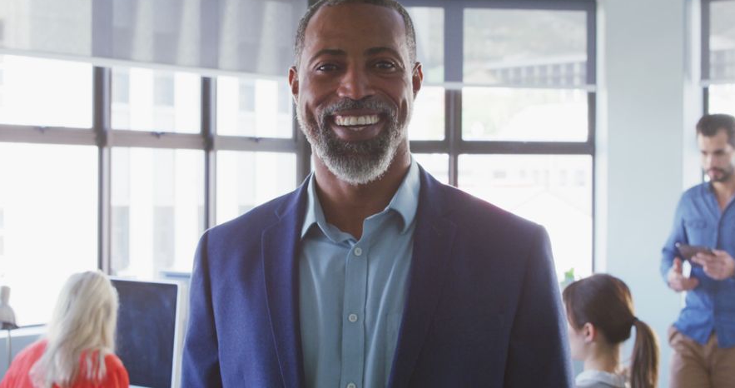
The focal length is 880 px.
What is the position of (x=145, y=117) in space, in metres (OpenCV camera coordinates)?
(-1.19, -0.41, 4.71)

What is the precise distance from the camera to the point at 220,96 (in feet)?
16.6

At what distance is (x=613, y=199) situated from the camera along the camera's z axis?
5312mm

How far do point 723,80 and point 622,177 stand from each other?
0.79 meters

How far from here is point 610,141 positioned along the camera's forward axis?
17.5 ft

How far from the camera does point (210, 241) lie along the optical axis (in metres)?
1.44

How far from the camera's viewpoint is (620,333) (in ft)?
8.72

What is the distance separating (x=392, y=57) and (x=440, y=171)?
13.8 feet

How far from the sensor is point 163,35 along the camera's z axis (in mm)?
4705

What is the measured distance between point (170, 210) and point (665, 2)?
3.08 meters

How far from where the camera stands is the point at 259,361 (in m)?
1.29

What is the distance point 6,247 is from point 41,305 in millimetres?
345

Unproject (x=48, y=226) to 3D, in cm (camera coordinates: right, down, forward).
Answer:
(-160, 16, 440)

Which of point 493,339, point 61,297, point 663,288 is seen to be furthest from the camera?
point 663,288

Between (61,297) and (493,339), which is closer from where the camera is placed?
(493,339)

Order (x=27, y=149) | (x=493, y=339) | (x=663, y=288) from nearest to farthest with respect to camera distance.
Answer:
(x=493, y=339) → (x=27, y=149) → (x=663, y=288)

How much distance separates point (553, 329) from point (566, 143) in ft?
14.5

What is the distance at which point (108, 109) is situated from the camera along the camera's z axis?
14.8ft

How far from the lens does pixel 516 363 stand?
1.26m

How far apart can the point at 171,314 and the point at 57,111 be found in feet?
5.68

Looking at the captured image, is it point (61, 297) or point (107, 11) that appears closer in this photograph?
point (61, 297)

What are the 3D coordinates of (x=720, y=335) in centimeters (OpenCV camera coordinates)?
(153, 61, 380)
